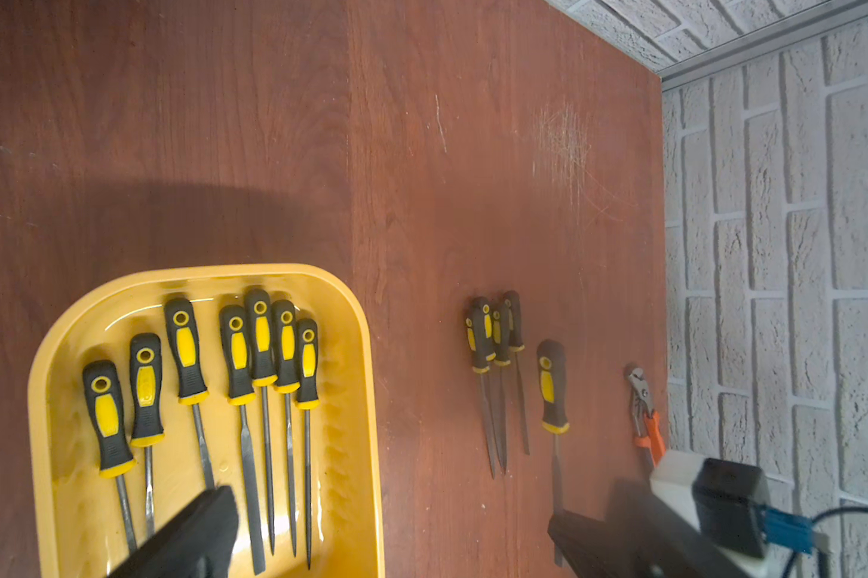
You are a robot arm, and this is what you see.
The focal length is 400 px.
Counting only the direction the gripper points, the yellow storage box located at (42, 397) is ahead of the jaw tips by 2.7 inches.
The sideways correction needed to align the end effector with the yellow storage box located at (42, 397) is 6.6 inches to the left.
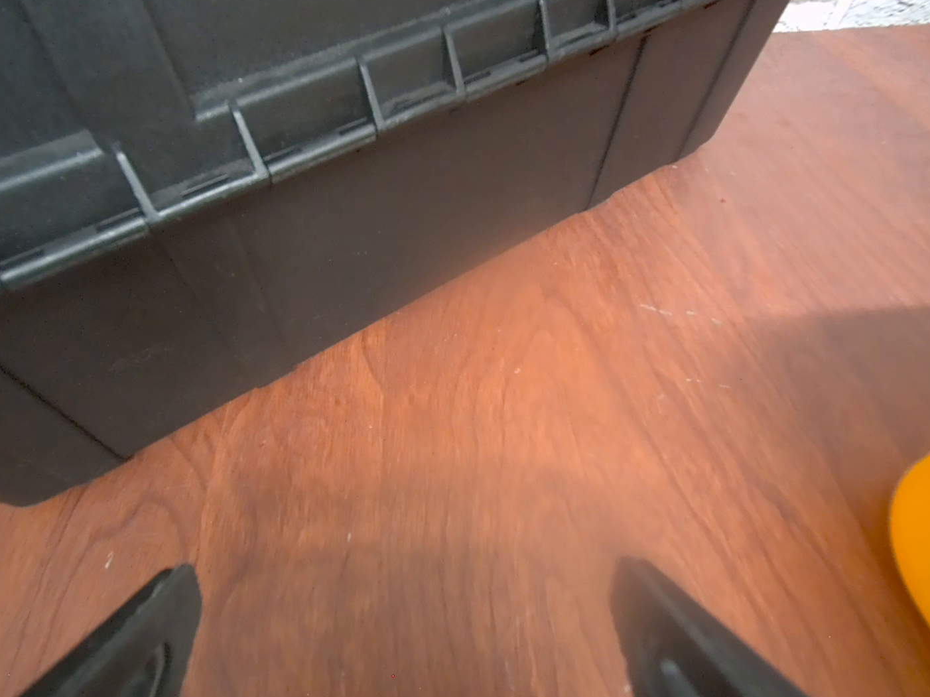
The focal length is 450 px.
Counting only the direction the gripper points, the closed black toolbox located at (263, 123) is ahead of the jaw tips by 2.0 inches.
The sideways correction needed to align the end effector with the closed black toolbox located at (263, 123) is 1.4 inches to the left.
